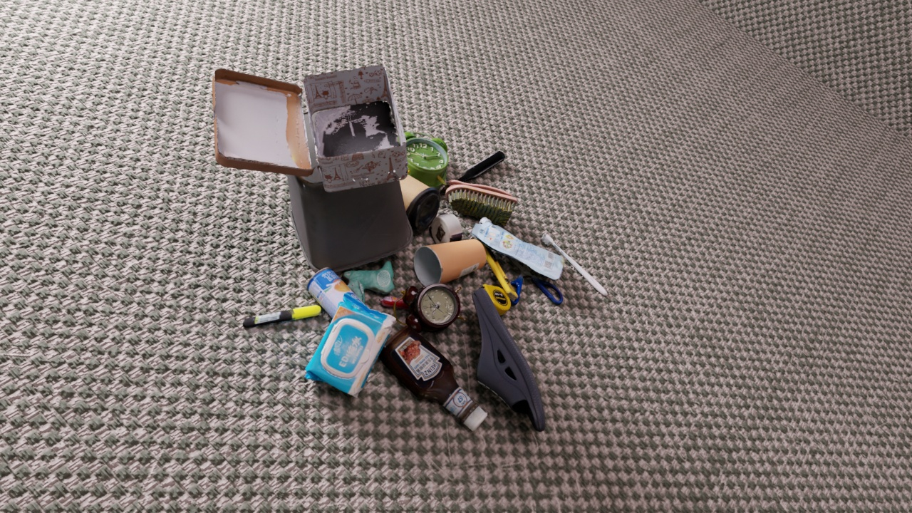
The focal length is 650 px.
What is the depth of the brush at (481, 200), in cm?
134.4
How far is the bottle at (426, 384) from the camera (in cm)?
103.9
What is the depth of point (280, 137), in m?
0.892
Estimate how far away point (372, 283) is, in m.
1.117
